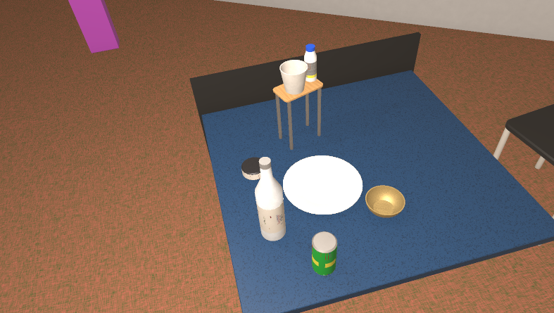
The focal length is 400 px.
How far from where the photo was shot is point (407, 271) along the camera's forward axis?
43.08 inches

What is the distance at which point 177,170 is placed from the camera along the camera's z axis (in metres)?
2.44

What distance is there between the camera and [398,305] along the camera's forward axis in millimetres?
1751

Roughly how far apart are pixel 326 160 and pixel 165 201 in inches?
47.70

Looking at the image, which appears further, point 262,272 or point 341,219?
point 341,219

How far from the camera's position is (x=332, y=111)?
1613 mm

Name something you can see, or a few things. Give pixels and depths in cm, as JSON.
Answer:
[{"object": "bottle", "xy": [269, 203], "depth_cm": 106.9}, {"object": "plate", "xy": [322, 185], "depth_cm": 133.1}, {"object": "cup", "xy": [293, 81], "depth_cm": 128.1}]

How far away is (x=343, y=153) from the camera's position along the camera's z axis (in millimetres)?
1436

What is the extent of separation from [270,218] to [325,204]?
0.23 metres

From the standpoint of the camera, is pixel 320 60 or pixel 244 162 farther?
pixel 320 60

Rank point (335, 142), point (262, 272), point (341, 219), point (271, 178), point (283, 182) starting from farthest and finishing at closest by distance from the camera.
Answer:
point (335, 142) > point (283, 182) > point (341, 219) > point (262, 272) > point (271, 178)

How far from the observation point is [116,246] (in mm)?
2070

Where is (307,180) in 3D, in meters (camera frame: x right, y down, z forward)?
(0.104, 0.081, 1.351)

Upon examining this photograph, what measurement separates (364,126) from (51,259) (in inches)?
67.19

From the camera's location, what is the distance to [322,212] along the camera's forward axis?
1.23m

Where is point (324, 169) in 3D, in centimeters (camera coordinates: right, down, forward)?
(16.5, 4.4, 138.1)

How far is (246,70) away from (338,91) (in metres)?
0.41

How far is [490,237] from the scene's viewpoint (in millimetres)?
1153
